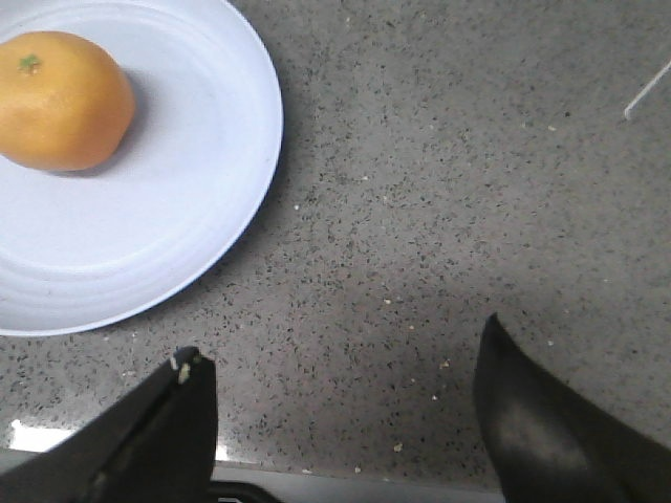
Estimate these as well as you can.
(1) Estimate how far from the lens point (141, 85) is. (Unit: inches)
Solution: 12.5 in
(2) Please report the distance between the lens and point (74, 31). (Unit: inches)
Solution: 12.8 in
(3) Which one is less deep in the scene, point (89, 183) or point (274, 485)?
Solution: Point (274, 485)
(4) Guess how far point (403, 104) is from the lens. (Unit: inches)
Solution: 12.6 in
(5) Where along the depth axis is point (592, 208), counting from the camera in inches?
Solution: 11.9 in
(6) the depth at point (509, 482) in inches?
Solution: 3.9 in
(7) How far is point (274, 485) located from point (509, 482) in inches?
Solution: 7.2 in
(8) What is the Euclidean distance between point (403, 104) and point (74, 31) in inches?
Solution: 8.2 in
